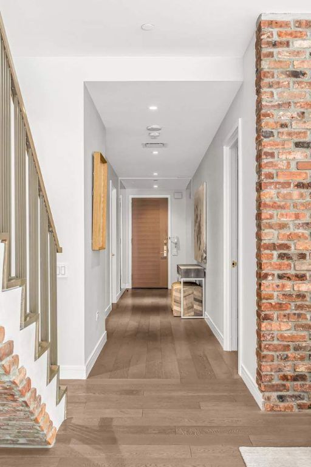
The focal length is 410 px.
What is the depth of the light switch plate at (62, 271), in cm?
340.0
